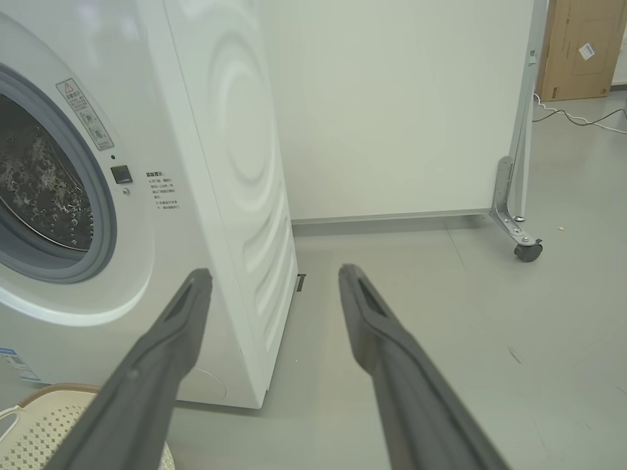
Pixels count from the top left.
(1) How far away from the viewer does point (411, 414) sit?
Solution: Approx. 68 mm.
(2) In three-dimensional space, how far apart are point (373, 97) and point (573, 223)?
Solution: Approx. 745 mm.
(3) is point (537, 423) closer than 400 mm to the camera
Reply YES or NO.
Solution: NO.
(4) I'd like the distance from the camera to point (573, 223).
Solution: Approx. 1078 mm.
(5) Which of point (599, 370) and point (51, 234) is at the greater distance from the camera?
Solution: Point (599, 370).
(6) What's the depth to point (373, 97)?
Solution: Approx. 922 mm.
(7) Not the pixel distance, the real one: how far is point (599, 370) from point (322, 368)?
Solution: Approx. 508 mm.
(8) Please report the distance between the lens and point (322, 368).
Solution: Approx. 676 mm.
